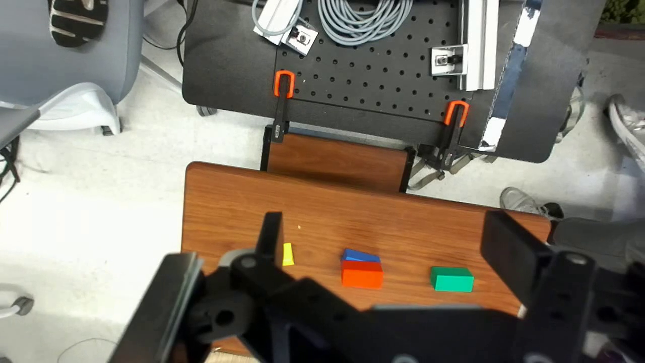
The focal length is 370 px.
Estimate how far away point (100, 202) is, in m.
1.43
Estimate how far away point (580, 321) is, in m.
0.08
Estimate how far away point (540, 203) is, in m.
1.35
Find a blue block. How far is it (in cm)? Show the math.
Position in the image: (352, 255)
Edges: (343, 254), (378, 256)
Size in the image = sqrt((378 - 343)^2 + (256 - 254)^2) = 35 px
True size ≈ 5.9 cm
Depth = focal length * true size / size in the image = 370 * 5.9 / 35 = 62.4 cm
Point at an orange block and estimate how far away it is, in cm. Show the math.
Position in the image: (361, 274)
Edges: (341, 273), (382, 276)
Size in the image = sqrt((382 - 341)^2 + (276 - 273)^2) = 41 px
True size ≈ 6.5 cm
Depth = focal length * true size / size in the image = 370 * 6.5 / 41 = 58.7 cm
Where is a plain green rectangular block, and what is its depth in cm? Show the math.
Position in the image: (451, 279)
Edges: (430, 278), (473, 280)
Size in the image = sqrt((473 - 430)^2 + (280 - 278)^2) = 43 px
True size ≈ 6.7 cm
Depth = focal length * true size / size in the image = 370 * 6.7 / 43 = 57.7 cm
